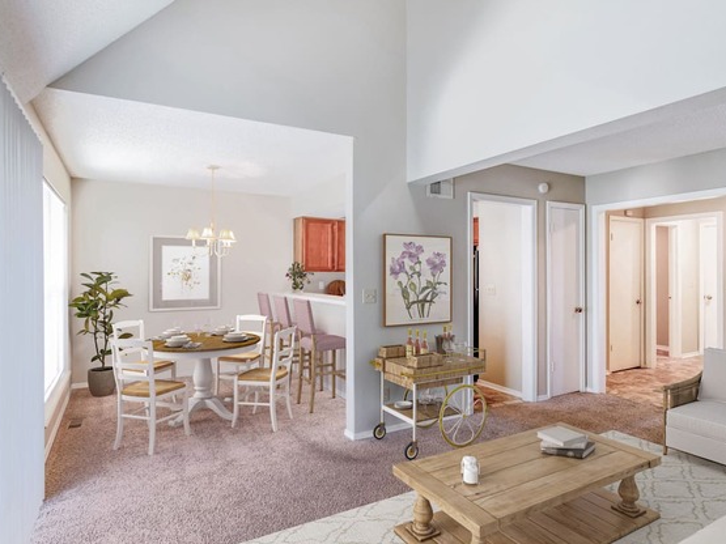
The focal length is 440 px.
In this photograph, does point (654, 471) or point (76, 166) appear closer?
point (654, 471)

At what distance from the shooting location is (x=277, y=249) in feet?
22.6

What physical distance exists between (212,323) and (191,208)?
1674 millimetres

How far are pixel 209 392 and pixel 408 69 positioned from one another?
375 centimetres

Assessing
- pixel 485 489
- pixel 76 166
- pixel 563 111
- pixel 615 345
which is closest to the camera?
pixel 485 489

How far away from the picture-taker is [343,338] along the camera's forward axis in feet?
16.5

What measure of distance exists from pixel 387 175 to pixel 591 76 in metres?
1.86

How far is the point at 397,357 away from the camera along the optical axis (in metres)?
3.88

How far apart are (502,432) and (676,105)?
2891 millimetres

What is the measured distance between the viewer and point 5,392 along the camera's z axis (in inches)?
79.3

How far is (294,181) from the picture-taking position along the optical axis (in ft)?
18.8

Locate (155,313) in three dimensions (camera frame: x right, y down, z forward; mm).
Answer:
(-2828, 561, 6018)

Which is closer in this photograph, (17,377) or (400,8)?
(17,377)

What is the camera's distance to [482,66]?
337cm

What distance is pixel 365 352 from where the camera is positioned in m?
3.93

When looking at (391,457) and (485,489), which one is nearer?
(485,489)

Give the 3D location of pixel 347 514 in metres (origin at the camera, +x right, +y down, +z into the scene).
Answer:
(-0.09, 1.47, 2.66)

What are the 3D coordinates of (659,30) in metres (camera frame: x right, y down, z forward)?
(1.54, -1.25, 2.28)

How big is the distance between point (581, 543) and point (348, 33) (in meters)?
4.02

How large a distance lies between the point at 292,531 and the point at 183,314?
4365mm

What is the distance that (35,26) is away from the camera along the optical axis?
1995 millimetres

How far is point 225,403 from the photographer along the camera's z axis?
15.7 feet

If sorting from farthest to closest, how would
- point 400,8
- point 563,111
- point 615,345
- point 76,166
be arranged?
point 615,345 → point 76,166 → point 400,8 → point 563,111
